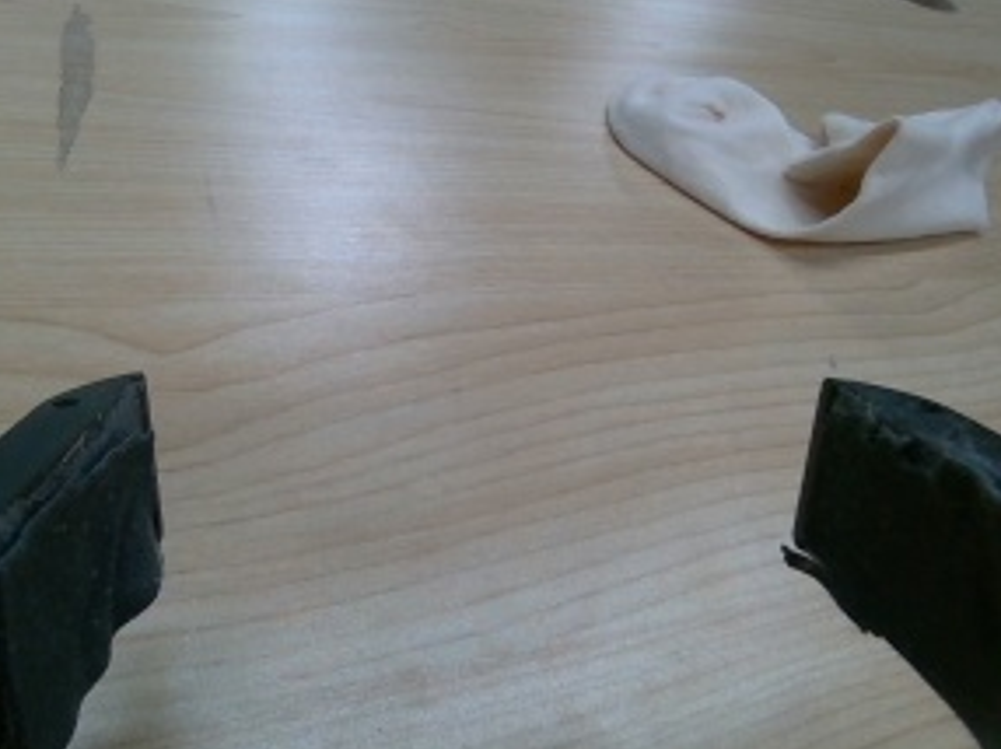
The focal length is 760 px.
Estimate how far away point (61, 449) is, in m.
0.073
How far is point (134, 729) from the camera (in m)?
0.106
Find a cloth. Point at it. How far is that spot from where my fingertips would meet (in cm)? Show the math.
Where the fingertips would meet: pixel (467, 453), depth ~ 11.4 cm
Cloth: pixel (873, 183), depth ~ 21.3 cm
Ahead = object depth - fingertip depth = 21.3 - 11.4 = 9.9 cm
Right of the fingertips ~ 12.3 cm
Down from the fingertips ~ -7.0 cm
Straight-line distance = sqrt(ahead**2 + right**2 + down**2) = sqrt(9.9**2 + 12.3**2 + (-7.0)**2) = 17.3 cm
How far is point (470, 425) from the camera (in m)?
0.155
